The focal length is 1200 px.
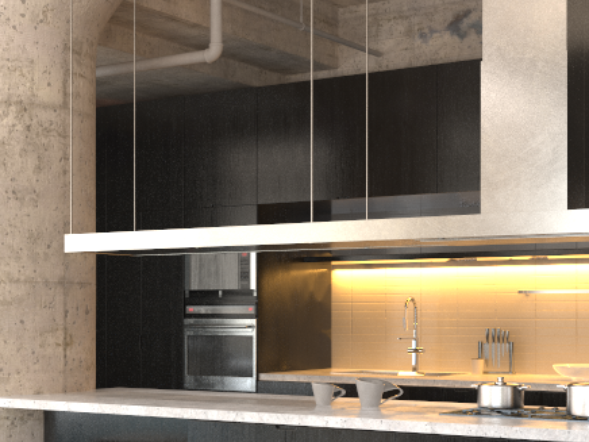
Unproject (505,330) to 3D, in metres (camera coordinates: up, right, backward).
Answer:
(-0.79, 1.53, -8.62)

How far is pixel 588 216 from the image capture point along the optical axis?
15.3 ft

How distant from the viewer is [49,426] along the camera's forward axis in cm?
637

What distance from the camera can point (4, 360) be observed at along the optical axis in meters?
6.33

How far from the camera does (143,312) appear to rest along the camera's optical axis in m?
9.22

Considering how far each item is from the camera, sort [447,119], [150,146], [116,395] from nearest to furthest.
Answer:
[116,395]
[447,119]
[150,146]

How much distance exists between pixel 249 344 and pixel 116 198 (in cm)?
170

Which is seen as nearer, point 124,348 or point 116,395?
point 116,395

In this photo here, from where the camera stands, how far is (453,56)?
903 centimetres

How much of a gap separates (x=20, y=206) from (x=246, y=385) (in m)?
2.78

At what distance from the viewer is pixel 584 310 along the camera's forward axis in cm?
830

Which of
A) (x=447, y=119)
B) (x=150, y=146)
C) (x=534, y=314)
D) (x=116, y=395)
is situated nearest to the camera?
(x=116, y=395)

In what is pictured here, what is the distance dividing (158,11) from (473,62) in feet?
6.72

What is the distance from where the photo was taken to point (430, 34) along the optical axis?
9142mm

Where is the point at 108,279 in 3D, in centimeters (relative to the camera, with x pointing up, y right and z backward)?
(-46, -146, -945)

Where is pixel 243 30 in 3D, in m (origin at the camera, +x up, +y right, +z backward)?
(1.33, -0.35, -8.55)

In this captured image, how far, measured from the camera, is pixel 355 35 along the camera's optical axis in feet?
31.2

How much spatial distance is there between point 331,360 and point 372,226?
4.37 m

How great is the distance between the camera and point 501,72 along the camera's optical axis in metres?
4.98

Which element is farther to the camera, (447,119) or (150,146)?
(150,146)

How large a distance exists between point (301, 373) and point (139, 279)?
1562 mm

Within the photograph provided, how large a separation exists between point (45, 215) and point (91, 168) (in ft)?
1.61
